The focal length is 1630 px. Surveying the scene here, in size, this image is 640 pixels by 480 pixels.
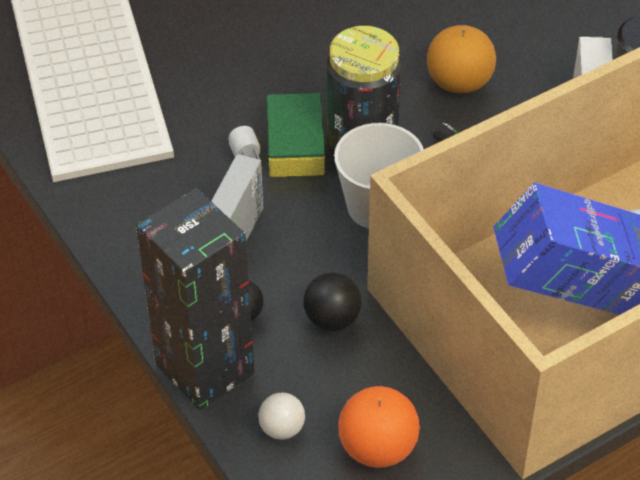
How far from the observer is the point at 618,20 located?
1.877m

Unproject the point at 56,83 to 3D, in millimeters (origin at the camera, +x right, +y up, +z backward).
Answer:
(-290, 172, -1798)

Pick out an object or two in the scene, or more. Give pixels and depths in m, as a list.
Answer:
- sponge (295, 135): 1.716 m
- charger (244, 142): 1.714 m

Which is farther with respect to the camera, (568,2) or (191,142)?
(568,2)

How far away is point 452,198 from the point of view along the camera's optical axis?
62.23 inches

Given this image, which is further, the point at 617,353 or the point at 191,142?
the point at 191,142

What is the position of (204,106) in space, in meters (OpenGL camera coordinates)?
(-0.127, 0.147, -1.793)

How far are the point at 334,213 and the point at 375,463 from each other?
0.325 metres

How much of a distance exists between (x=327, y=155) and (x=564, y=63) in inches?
11.82

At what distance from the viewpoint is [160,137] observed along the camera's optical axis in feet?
5.711

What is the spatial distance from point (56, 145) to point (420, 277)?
0.461 meters

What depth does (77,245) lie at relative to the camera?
1.668 m

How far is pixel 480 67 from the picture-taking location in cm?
175.7

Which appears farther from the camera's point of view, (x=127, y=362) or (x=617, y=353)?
(x=127, y=362)

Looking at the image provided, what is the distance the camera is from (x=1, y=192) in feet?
7.731

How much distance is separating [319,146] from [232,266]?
318 mm

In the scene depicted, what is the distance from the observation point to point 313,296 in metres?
1.563

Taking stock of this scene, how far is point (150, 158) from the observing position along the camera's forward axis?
1.734m
